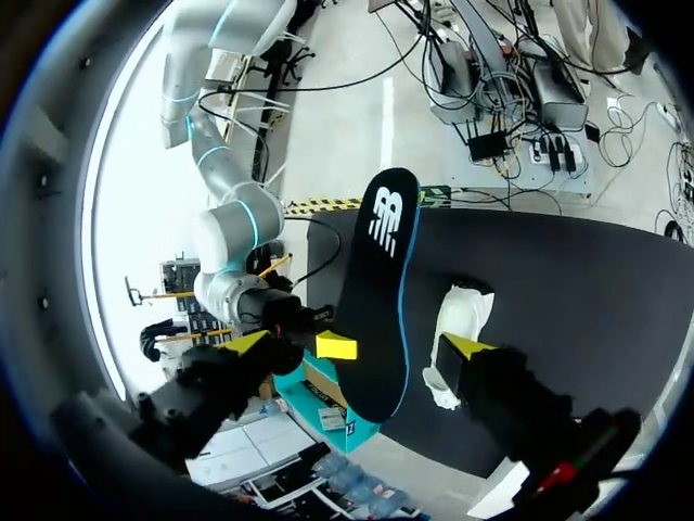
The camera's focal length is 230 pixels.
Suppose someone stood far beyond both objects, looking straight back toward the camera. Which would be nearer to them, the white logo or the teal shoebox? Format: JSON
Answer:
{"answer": "the teal shoebox"}
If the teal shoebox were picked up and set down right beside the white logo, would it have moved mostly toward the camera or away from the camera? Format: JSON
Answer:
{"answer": "toward the camera"}
